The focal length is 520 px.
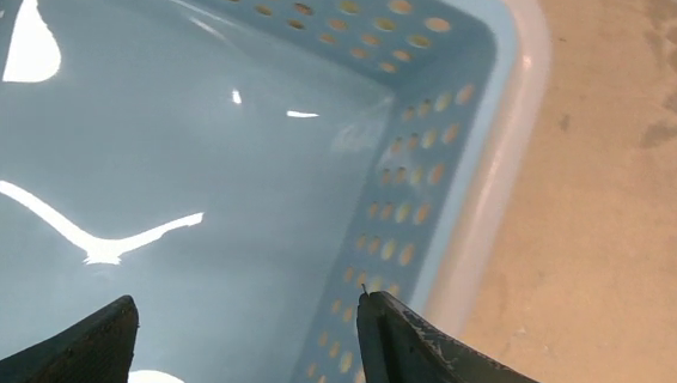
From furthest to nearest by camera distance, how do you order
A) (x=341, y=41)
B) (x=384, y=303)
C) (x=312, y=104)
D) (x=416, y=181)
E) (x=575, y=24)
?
(x=575, y=24)
(x=312, y=104)
(x=341, y=41)
(x=416, y=181)
(x=384, y=303)

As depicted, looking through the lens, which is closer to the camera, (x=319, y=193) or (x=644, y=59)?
(x=319, y=193)

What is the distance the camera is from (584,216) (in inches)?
12.86

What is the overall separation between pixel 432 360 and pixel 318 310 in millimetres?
155

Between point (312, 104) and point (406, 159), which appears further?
point (312, 104)

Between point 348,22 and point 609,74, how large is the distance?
20.6cm

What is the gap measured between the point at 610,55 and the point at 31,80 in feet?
1.063

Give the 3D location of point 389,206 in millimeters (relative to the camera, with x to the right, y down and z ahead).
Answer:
(20, 6, 217)

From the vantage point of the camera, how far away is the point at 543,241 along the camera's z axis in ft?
1.050

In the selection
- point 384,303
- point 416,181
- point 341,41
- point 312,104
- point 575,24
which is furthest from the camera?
point 575,24

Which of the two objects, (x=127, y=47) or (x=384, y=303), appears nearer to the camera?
(x=384, y=303)

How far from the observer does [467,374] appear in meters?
0.090

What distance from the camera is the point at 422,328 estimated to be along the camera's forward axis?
114mm

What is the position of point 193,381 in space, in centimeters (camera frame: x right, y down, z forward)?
(-6.9, 9.0, 23.4)

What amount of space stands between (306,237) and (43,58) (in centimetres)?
14.5

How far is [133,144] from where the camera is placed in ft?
0.750

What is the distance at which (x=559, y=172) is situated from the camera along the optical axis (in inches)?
12.74

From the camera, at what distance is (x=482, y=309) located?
309 millimetres

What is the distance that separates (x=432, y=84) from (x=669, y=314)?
0.784ft

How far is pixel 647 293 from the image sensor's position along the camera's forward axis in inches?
13.20

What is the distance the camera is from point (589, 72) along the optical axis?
330 mm

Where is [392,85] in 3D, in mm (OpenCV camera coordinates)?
(25, -49, 248)

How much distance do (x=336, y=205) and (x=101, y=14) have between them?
13.9 centimetres
